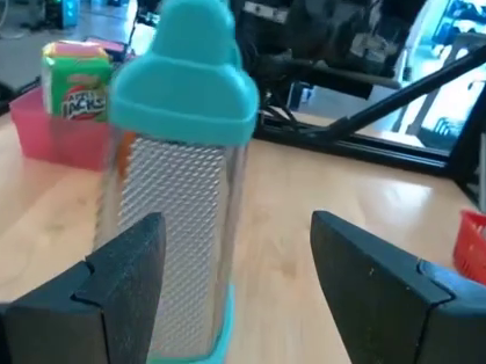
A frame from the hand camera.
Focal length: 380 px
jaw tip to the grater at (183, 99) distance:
9 centimetres
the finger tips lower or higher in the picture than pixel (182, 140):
lower
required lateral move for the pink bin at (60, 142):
left
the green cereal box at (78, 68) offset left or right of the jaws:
left: 16 centimetres
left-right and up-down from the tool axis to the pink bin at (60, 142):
left: 18 centimetres, down: 8 centimetres
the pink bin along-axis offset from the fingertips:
34 centimetres
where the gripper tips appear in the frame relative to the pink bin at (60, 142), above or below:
below
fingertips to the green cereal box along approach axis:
35 centimetres
